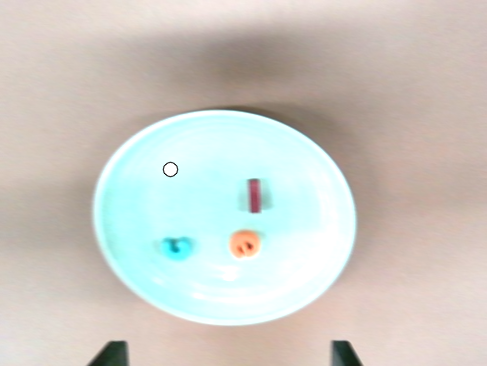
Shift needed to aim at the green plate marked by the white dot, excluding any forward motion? The offset is 5.1cm to the left and 8.9cm up.
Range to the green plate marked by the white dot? Estimated at 25.7cm.
